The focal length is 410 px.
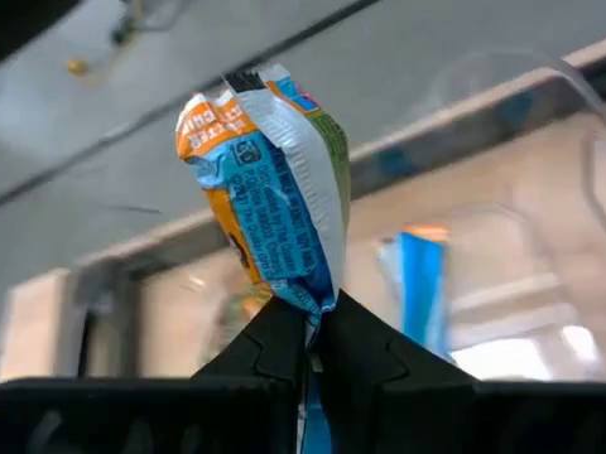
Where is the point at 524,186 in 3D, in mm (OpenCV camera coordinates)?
(133, -25, 255)

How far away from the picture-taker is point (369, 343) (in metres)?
0.071

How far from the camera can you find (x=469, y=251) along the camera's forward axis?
0.821 feet

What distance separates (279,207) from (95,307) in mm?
296

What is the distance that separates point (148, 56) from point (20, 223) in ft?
3.278

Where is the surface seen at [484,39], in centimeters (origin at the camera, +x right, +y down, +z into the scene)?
(49.5, -51.4, 115.8)

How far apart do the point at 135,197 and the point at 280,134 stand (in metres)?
1.600

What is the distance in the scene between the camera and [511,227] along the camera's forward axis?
0.810ft

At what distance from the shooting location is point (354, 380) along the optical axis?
0.224ft

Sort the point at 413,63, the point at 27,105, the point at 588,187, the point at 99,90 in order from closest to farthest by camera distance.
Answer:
the point at 588,187
the point at 413,63
the point at 99,90
the point at 27,105

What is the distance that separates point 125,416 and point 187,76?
192.7 cm

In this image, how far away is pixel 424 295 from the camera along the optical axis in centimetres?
23.6

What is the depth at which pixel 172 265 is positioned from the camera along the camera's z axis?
0.333 meters

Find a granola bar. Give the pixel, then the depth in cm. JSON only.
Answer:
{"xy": [270, 178], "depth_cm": 8.0}

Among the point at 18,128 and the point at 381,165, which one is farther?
the point at 18,128

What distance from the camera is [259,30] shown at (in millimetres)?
1713

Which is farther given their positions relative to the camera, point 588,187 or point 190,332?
point 190,332

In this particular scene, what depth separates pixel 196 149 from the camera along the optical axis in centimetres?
8.2
